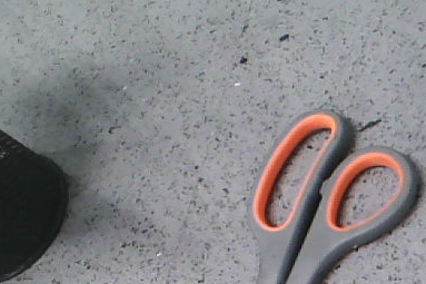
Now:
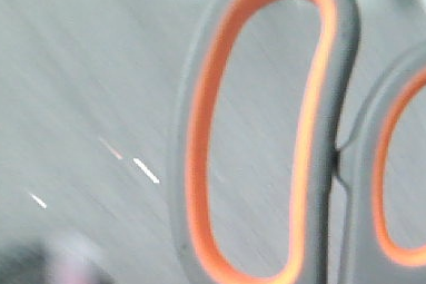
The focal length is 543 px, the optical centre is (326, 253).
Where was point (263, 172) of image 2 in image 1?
out of view
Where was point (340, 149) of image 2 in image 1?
moved
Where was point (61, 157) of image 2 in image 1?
out of view
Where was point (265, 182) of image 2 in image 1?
out of view
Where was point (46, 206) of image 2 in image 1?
out of view
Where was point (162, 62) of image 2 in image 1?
out of view
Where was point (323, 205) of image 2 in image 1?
moved
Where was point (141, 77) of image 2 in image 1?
out of view
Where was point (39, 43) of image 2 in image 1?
out of view
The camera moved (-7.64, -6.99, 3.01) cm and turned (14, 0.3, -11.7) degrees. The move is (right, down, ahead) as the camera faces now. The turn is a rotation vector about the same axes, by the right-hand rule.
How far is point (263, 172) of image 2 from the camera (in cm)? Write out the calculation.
Same point in image 1: out of view, so can't triangulate
Estimated depth ≈ 39.2 cm
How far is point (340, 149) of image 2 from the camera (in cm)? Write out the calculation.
Same point in image 1: it moved, so can't triangulate
Estimated depth ≈ 11.6 cm
